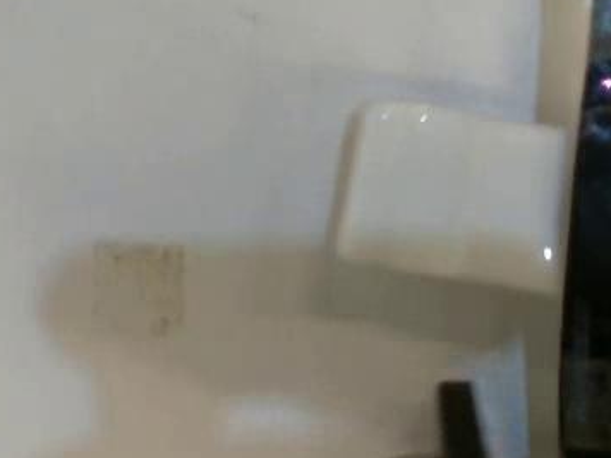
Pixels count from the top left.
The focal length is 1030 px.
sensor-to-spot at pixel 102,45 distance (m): 0.22
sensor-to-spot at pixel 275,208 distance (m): 0.22
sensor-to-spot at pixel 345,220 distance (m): 0.21
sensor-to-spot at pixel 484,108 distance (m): 0.21
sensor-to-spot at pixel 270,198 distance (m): 0.22
